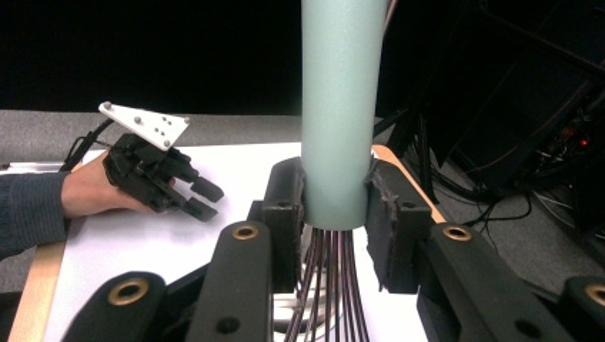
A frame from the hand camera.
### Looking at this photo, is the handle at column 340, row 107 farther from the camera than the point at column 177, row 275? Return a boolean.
false

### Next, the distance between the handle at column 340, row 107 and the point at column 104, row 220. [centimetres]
Roughly 41.2 centimeters.

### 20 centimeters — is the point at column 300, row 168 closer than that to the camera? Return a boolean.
true

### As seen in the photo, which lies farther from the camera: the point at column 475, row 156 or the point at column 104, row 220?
The point at column 475, row 156 is further away.

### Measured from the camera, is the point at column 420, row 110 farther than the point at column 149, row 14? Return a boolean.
true

